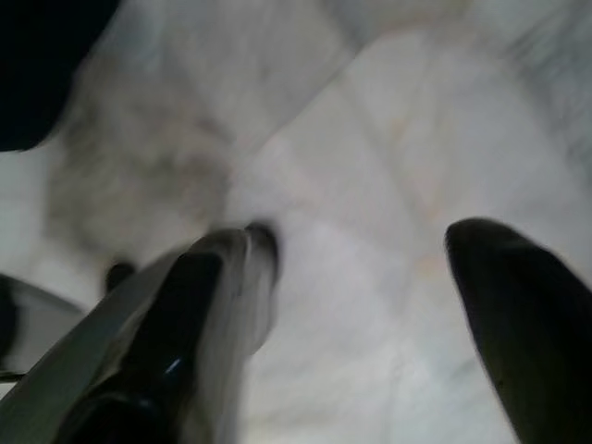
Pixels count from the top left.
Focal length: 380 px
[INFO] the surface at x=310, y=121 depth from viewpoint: 54.6 centimetres
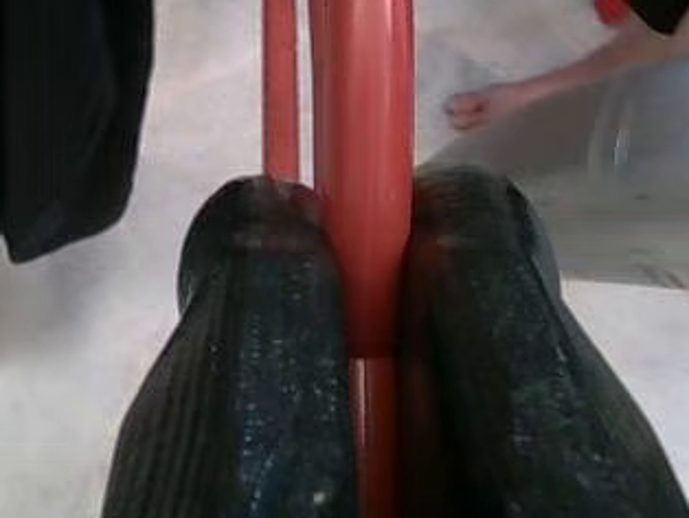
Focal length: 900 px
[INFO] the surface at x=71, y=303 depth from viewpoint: 82.6 centimetres
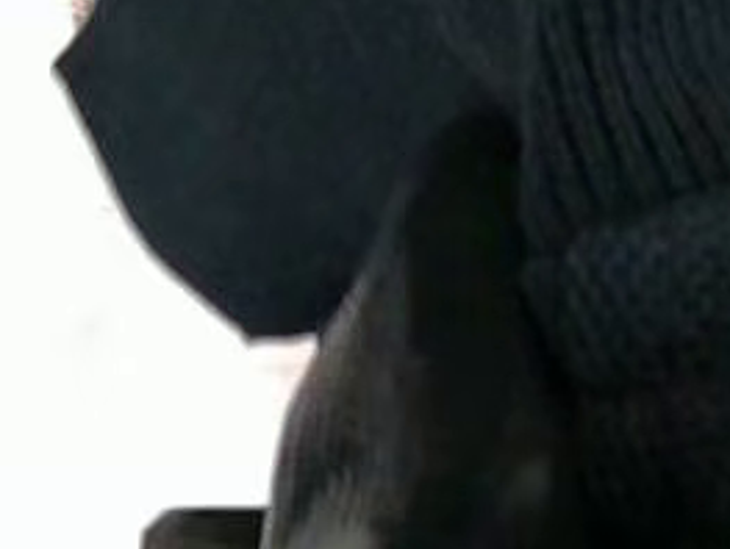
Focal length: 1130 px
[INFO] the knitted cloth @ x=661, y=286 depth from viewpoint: 5.8 centimetres
